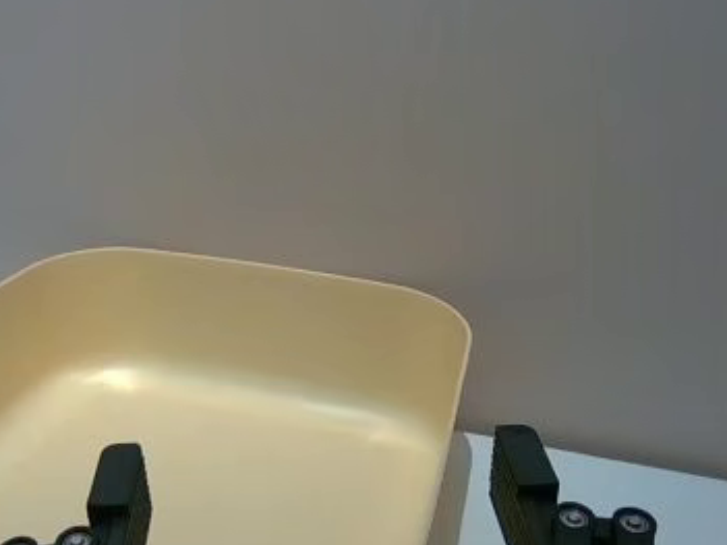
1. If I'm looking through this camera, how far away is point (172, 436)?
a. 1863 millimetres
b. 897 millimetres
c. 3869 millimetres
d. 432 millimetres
d
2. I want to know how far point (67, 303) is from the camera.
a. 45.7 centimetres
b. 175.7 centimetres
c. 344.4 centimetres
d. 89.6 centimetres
a
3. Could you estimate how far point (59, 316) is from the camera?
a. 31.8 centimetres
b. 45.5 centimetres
b
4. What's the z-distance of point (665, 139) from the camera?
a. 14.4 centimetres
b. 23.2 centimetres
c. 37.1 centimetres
c
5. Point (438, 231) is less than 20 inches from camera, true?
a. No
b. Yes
b
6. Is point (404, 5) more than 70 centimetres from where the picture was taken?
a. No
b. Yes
a
